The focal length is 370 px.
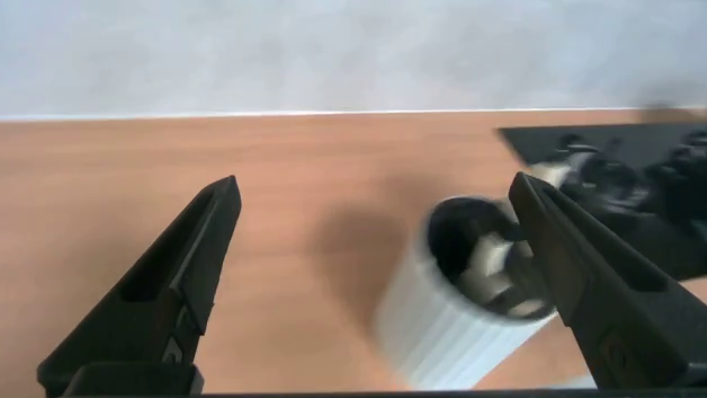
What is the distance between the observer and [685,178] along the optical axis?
0.706 meters

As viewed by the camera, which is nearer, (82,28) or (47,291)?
(47,291)

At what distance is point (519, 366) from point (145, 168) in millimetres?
636

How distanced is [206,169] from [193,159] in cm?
3.5

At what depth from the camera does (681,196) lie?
2.247ft

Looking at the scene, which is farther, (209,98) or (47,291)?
(209,98)

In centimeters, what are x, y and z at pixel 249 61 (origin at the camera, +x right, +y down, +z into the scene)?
(-19.4, -25.6, 68.8)

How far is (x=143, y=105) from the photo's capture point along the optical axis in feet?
2.281

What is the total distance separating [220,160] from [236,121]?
11.8 centimetres

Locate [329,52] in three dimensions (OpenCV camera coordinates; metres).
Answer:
(-0.047, -0.283, 0.717)

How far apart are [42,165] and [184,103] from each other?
0.829ft

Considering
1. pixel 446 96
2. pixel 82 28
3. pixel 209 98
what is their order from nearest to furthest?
pixel 82 28, pixel 209 98, pixel 446 96

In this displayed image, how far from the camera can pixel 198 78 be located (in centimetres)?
68.7

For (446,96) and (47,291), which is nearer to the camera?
(47,291)

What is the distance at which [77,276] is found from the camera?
1.510 ft

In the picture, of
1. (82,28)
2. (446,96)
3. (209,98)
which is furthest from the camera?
(446,96)

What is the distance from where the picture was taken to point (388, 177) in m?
0.695

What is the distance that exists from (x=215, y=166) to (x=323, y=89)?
0.285m

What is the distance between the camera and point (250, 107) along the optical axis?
29.90 inches

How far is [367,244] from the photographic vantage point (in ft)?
1.903

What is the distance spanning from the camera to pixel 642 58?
90.3cm

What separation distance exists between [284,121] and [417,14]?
1.079 feet

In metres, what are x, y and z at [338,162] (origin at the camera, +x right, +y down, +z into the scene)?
(-0.029, -0.068, 0.696)
